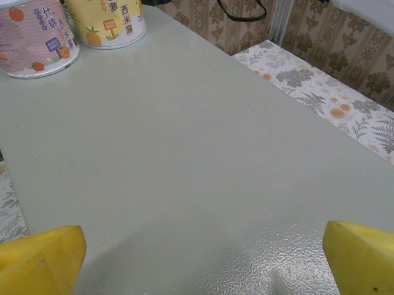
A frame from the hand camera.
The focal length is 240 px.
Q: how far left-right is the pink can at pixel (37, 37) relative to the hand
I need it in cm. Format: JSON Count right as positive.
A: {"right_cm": -13.8}
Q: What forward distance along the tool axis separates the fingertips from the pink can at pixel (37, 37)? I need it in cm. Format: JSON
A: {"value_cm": 14.9}
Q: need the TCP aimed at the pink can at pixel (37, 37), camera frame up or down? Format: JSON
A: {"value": "up"}
